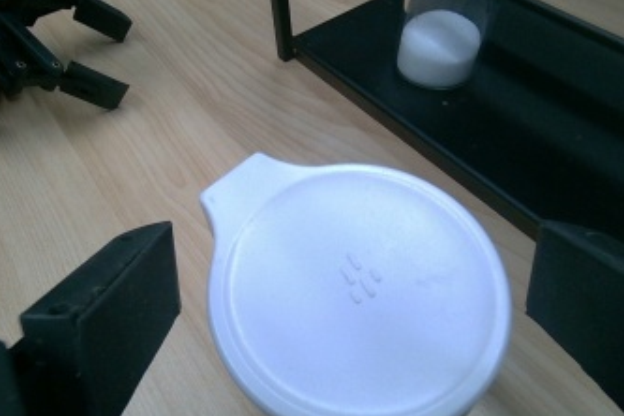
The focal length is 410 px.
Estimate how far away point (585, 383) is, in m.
0.188
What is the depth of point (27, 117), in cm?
30.4
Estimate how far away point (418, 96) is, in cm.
28.5
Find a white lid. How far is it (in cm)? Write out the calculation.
Location: (360, 308)
Opposite edges: (210, 293), (506, 293)
Size in the image = 506 - 210 = 296 px
Physical size ~ 5.7 cm
Depth = focal length * physical size / size in the image = 410 * 5.7 / 296 = 7.9 cm
